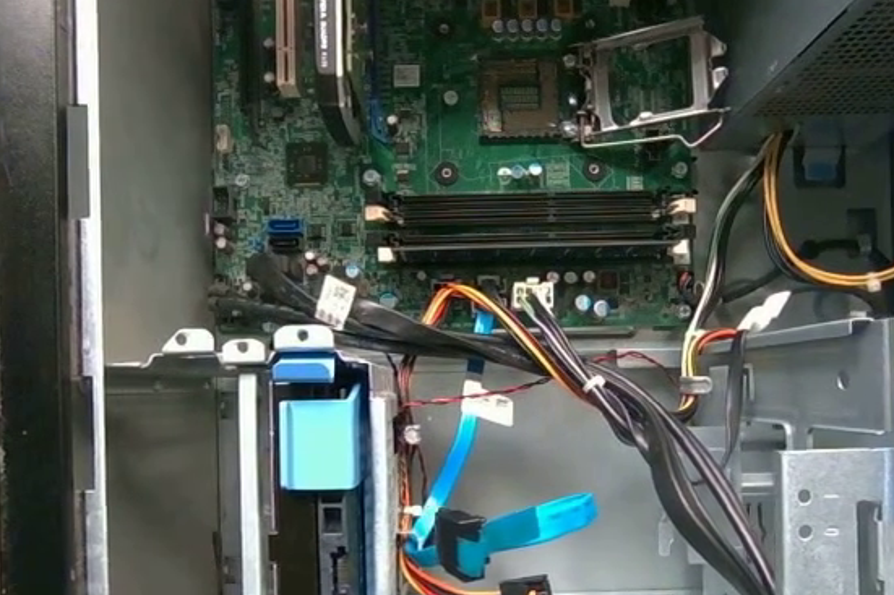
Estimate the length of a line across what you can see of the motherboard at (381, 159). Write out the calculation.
Actual span ≈ 24.3 cm
Endpoints: (214, 159), (691, 159)
Span in pixels = 691 - 214 = 477 px
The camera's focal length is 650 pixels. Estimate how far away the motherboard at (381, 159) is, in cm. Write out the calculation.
Depth = focal length * actual span / span in pixels = 650 * 24.3 / 477 = 33.1 cm
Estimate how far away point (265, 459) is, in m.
0.194
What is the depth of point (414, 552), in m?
0.251
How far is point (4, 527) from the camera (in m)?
0.173
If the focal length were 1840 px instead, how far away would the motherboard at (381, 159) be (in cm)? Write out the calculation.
Depth = focal length * actual span / span in pixels = 1840 * 24.3 / 477 = 93.7 cm
